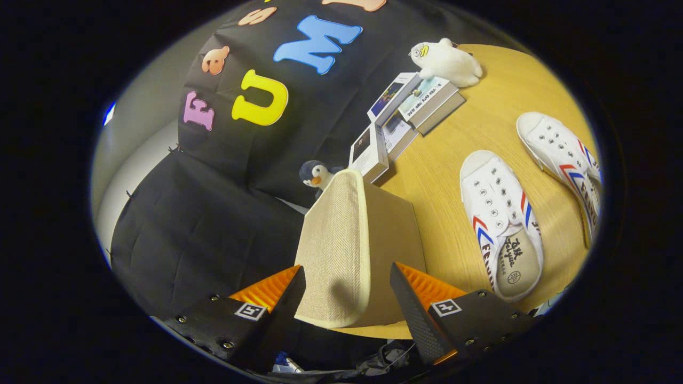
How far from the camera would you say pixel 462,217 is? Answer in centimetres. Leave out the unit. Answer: 24.6
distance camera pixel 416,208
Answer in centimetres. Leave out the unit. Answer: 35.9
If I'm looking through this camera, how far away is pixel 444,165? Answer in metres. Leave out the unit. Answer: 0.322
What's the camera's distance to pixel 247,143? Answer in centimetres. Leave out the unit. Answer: 87.9
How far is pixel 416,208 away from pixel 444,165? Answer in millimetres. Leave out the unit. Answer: 124
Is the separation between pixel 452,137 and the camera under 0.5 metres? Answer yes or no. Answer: Yes.
